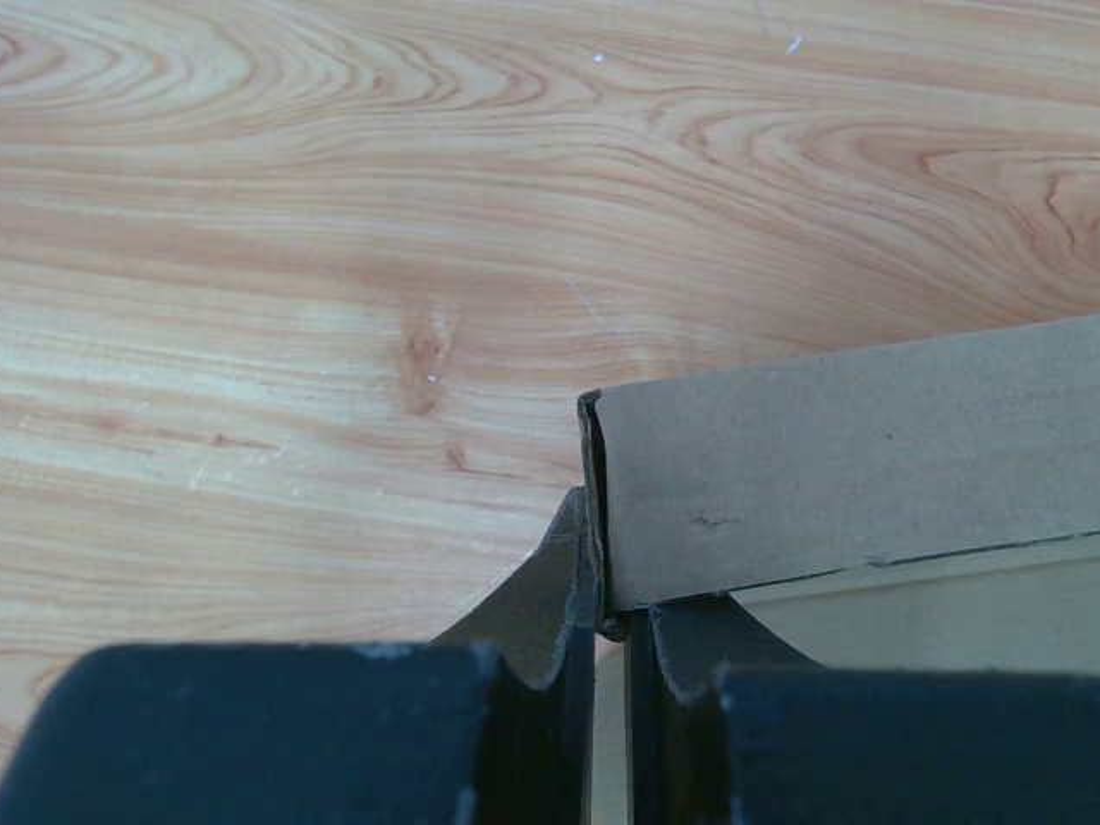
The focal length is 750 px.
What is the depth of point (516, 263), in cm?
23.7
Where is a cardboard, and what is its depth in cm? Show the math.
Location: (877, 456)
Edges: (952, 337), (984, 547)
Size in pixels = sqrt((984 - 952)^2 + (547 - 337)^2) = 212 px
Physical size: about 2.9 cm
Distance from the camera = focal length * physical size / size in pixels = 750 * 2.9 / 212 = 10.3 cm
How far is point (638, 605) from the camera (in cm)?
9.0
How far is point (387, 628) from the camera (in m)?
0.223
